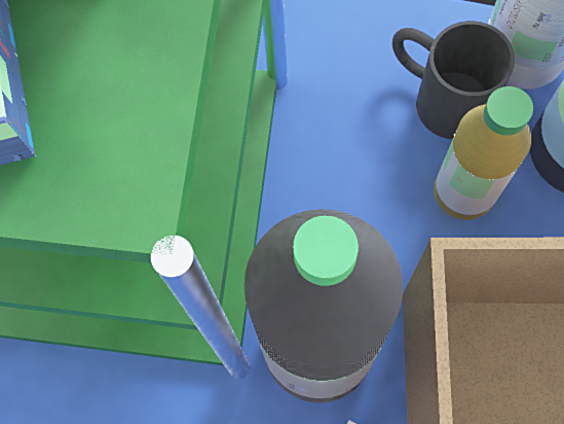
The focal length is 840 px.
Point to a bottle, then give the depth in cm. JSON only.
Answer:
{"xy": [322, 301], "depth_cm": 41.7}

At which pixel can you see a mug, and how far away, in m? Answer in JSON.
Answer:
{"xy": [460, 66], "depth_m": 0.744}

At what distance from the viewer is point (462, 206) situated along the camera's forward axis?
688 mm

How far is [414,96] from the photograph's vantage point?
75.5 centimetres

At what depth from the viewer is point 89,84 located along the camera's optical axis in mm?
372

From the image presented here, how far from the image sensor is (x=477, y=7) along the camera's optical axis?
780mm

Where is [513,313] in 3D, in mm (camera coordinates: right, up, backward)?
(187, -82, -690)

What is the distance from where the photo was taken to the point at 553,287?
63.7 cm

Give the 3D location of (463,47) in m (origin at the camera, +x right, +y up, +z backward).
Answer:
(0.152, 0.137, -0.714)

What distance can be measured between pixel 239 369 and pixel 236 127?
197 millimetres

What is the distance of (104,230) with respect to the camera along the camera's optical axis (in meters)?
0.35

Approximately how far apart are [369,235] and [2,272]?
235 mm

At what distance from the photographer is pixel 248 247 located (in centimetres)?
69.8

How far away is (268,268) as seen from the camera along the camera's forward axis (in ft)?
1.45

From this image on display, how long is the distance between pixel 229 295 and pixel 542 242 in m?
0.26
